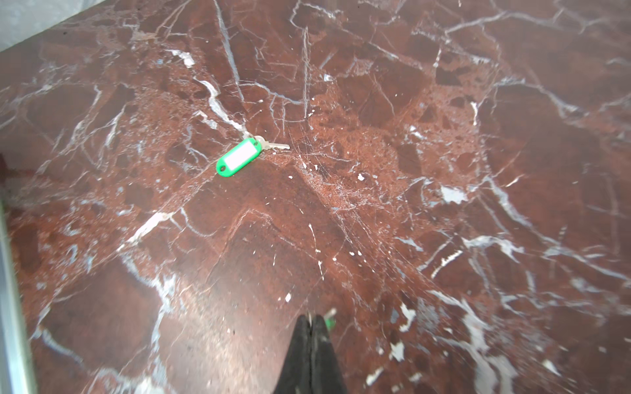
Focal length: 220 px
**Question:** Pixel column 349, row 128 is how far from the camera (millimeters)?
**Answer:** 225 millimeters

**Question:** Pixel column 157, row 186 is how far from the camera (millimeters)?
**Answer:** 218 millimeters

**Question:** Pixel column 347, row 227 is how far from the camera (millimeters)?
**Answer:** 188 millimeters

**Question:** Pixel column 328, row 257 is how far from the camera (millimeters)?
**Answer:** 180 millimeters

**Question:** Pixel column 80, row 168 is how far from the camera (millimeters)?
**Answer:** 234 millimeters

**Question:** Pixel column 211, row 76 is how far from the camera (millimeters)?
**Answer:** 270 millimeters

**Question:** Need depth of pixel column 535, row 267 from the camera. In millimeters, please.
**Answer:** 165 millimeters

